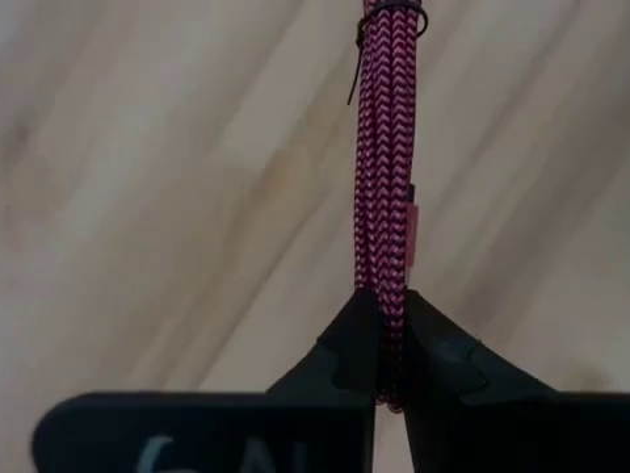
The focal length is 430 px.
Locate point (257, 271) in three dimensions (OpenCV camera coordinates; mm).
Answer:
(-22, 13, 165)

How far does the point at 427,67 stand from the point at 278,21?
0.197 ft

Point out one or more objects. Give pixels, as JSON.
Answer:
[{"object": "maroon-purple cable", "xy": [386, 157]}]

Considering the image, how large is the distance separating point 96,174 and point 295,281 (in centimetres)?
8.6

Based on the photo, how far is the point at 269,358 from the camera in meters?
0.165

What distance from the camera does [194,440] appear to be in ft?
0.116

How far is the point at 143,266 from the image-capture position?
0.550ft

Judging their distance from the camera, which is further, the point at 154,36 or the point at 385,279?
the point at 154,36

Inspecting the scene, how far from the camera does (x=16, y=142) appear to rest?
0.170 meters

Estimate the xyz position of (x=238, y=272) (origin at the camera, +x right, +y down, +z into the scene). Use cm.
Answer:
(-2.9, 1.4, 16.6)

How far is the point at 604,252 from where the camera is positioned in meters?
0.158

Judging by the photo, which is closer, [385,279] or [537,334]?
[385,279]

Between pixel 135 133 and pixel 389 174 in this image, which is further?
pixel 135 133

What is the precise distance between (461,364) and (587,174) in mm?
134

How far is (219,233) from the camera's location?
0.546 feet

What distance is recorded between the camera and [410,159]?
0.099 metres

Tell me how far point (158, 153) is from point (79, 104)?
0.115 ft

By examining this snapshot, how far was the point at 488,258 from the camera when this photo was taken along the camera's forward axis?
0.161 m
